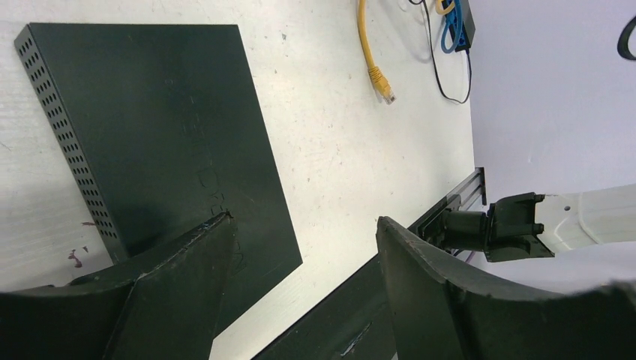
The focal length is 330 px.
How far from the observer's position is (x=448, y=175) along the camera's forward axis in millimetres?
571

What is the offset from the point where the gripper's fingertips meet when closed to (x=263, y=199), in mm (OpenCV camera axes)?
(-27, -8, 52)

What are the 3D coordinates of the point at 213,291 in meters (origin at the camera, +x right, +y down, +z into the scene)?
(-0.039, 0.040, 0.121)

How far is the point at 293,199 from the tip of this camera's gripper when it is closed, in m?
0.11

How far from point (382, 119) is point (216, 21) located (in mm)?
227

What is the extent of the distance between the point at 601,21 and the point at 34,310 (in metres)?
0.83

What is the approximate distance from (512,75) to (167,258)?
78.0 cm

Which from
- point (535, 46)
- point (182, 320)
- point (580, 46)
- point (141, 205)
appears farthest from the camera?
point (535, 46)

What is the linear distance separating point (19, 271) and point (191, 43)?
4.99 inches

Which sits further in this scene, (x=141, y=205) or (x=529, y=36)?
(x=529, y=36)

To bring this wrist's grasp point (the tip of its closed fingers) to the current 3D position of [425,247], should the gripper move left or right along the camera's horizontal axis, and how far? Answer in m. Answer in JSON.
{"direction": "right", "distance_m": 0.039}

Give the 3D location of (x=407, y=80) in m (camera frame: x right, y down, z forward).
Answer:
(0.124, -0.140, 0.438)

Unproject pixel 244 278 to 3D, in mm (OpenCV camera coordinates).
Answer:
(-42, 55, 189)

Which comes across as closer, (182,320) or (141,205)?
(182,320)

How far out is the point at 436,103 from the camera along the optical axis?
0.53 meters

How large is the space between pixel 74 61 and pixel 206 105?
5.9cm

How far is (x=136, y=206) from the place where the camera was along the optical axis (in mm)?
143

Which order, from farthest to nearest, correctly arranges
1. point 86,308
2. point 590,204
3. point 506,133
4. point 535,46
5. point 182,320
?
1. point 506,133
2. point 535,46
3. point 590,204
4. point 182,320
5. point 86,308

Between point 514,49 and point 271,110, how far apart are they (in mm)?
650

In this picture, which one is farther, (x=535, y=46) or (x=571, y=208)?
(x=535, y=46)

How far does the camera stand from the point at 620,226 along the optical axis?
35.0 centimetres

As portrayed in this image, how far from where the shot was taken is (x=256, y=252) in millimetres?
196

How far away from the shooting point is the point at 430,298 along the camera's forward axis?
80 millimetres

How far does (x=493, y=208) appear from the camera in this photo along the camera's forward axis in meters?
0.48

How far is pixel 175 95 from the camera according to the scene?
15.8 cm

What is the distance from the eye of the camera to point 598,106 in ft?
1.99

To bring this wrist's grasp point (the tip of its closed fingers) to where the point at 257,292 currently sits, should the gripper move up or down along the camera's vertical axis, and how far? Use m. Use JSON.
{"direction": "down", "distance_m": 0.049}
